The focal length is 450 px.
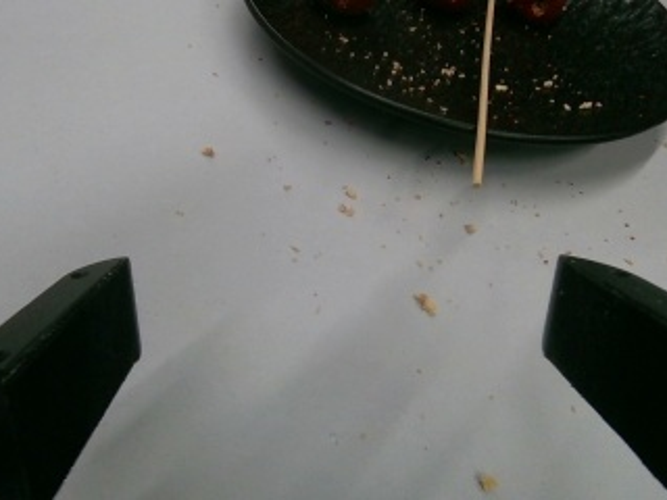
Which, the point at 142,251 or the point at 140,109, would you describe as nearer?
the point at 142,251

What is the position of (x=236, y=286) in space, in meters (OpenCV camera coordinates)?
(-0.029, 0.011, 0.133)

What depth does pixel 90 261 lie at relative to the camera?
0.130m

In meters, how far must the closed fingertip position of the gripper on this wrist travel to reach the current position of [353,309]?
0.025

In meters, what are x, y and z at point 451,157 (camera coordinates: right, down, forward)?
(0.046, -0.036, 0.182)

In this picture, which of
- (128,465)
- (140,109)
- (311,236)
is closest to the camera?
(128,465)

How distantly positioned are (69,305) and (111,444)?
53mm

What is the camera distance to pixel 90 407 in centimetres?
7.2

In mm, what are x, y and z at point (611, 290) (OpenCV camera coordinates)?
(48, 7, 82)

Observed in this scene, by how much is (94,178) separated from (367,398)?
0.113 m

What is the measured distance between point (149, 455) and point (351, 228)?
9.0cm

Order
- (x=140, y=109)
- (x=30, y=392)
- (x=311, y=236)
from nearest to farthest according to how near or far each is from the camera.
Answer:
(x=30, y=392)
(x=311, y=236)
(x=140, y=109)

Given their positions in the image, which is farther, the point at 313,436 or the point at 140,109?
the point at 140,109

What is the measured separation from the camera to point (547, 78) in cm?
20.7

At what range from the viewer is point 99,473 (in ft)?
0.326

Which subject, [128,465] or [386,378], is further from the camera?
[386,378]

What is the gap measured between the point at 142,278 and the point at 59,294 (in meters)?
0.059

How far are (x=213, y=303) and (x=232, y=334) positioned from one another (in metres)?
0.011

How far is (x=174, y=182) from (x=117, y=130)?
3.4 centimetres

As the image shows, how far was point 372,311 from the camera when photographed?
13.6 centimetres

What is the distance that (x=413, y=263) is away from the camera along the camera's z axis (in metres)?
0.149

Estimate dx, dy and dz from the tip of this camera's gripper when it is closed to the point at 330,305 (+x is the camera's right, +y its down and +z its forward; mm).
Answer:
(-1, 9, 21)

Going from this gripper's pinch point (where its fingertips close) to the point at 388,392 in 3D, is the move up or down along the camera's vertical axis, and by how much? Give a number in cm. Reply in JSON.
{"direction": "down", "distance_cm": 3.1}

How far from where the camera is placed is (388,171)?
17.2cm

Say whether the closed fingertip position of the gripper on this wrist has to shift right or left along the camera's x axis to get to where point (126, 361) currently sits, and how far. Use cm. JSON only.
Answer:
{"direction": "left", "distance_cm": 4.0}

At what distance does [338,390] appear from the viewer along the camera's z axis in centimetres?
12.1

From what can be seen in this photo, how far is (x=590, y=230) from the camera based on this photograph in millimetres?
171
